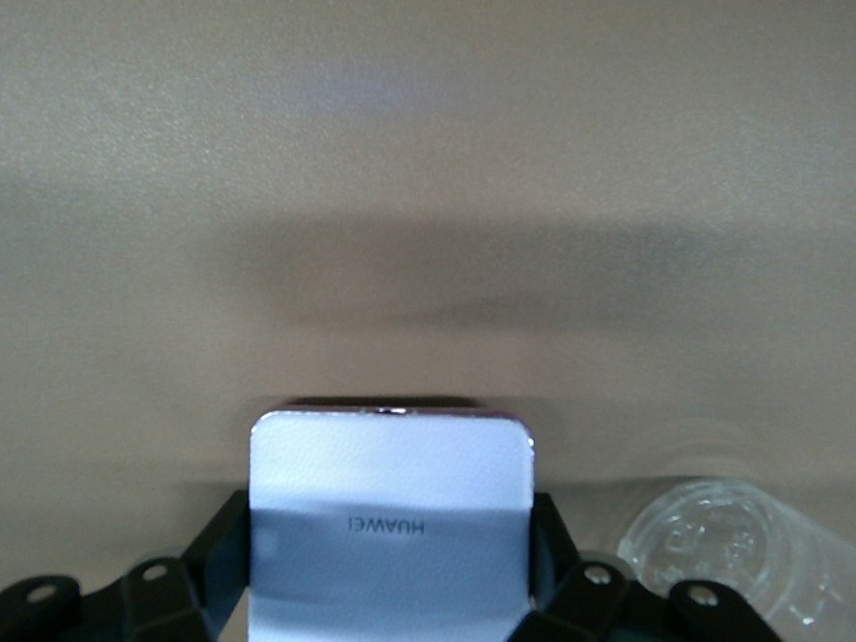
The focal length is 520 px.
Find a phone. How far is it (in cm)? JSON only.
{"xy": [391, 511], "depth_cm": 13.0}
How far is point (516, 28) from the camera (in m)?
0.13
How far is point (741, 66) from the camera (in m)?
0.14
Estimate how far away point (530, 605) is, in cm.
13.2
